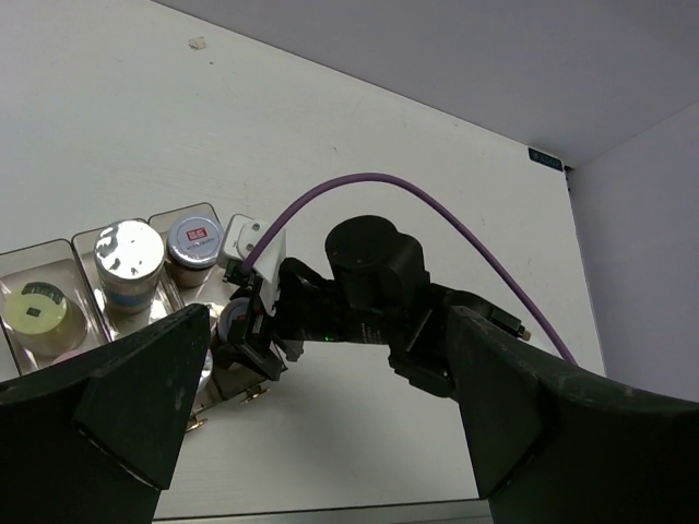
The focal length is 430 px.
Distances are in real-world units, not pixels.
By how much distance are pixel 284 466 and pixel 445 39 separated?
695mm

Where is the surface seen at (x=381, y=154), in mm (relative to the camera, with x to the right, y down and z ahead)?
(71, -197, 756)

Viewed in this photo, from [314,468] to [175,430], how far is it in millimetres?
468

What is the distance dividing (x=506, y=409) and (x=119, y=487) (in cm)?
8.6

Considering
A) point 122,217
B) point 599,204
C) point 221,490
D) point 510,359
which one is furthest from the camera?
point 599,204

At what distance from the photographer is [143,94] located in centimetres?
59.6

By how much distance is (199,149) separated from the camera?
23.90 inches

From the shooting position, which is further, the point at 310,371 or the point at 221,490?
the point at 310,371

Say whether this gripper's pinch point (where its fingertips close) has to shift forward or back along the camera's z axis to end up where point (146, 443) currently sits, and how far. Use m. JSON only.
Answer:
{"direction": "back", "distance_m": 0.045}

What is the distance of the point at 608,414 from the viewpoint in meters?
0.06

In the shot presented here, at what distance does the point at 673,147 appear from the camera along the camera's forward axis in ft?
2.78

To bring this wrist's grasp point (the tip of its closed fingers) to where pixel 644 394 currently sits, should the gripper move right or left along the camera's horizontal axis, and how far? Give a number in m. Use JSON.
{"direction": "right", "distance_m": 0.059}

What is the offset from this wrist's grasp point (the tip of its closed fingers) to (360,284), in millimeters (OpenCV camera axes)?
(20, -3, 172)

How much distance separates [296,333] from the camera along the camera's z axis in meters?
0.39

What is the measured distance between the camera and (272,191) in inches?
25.06

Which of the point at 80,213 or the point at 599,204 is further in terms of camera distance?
the point at 599,204

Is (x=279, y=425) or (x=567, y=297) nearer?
(x=279, y=425)

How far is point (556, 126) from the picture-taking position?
901mm

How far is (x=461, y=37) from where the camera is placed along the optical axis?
70.4 centimetres

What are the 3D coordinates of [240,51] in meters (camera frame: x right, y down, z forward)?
(-0.163, -0.348, 0.691)

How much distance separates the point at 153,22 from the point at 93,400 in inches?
28.34

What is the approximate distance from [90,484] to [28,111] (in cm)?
60.2

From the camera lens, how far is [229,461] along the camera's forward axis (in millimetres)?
501

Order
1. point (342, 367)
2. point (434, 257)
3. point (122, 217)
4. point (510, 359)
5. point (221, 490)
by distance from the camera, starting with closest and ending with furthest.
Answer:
point (510, 359)
point (221, 490)
point (122, 217)
point (342, 367)
point (434, 257)

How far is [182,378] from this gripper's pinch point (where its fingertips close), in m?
0.05

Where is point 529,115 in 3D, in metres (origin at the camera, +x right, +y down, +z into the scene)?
(0.386, -0.310, 0.874)

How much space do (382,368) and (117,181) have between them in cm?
43.9
